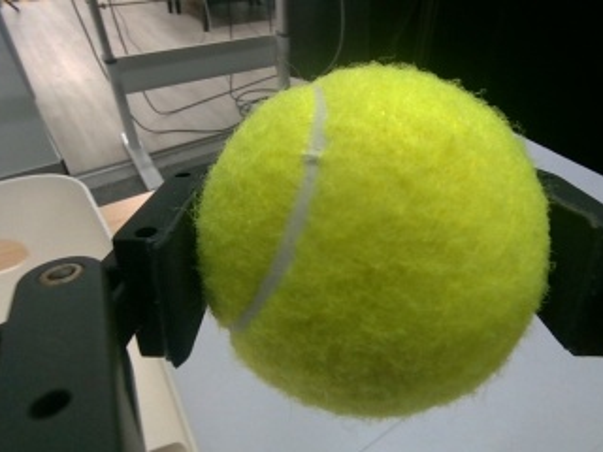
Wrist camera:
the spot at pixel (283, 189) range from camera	69 mm
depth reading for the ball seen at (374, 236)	65 mm
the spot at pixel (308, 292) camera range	69 mm
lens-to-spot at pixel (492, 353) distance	71 mm
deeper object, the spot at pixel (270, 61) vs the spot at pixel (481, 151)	the spot at pixel (270, 61)
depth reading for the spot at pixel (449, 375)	70 mm
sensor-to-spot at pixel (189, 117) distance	2157 mm
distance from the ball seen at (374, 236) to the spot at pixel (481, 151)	24 mm
